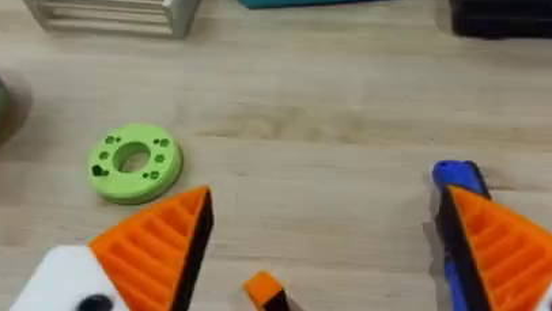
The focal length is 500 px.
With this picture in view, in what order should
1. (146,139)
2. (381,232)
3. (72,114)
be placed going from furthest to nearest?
(72,114), (146,139), (381,232)

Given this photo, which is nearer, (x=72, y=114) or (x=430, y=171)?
(x=430, y=171)

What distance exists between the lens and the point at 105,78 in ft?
1.976

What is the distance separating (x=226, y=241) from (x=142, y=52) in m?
0.278

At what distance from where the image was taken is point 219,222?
483 mm

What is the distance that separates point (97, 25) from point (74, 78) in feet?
0.263

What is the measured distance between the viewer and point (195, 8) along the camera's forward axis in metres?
0.648

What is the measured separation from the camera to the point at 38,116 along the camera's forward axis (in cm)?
58.0

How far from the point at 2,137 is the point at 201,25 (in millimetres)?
259

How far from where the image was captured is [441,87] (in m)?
0.546

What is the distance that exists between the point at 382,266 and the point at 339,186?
0.092m

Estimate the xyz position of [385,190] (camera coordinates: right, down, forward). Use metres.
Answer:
(0.108, 0.035, 0.482)

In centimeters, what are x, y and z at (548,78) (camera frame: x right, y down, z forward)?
(30.7, -8.8, 53.7)

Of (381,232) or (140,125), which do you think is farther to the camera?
(140,125)

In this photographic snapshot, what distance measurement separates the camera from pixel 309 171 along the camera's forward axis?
19.82 inches

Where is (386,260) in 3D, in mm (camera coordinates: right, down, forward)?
(101, 96, 444)

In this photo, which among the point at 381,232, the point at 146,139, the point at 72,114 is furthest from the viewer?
the point at 72,114

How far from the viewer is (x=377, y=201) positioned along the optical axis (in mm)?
477

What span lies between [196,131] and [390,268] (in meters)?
0.252

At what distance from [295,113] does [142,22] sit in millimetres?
236

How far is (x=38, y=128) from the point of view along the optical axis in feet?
1.871

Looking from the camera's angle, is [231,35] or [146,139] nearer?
[146,139]

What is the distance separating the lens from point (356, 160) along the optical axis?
50.5 cm
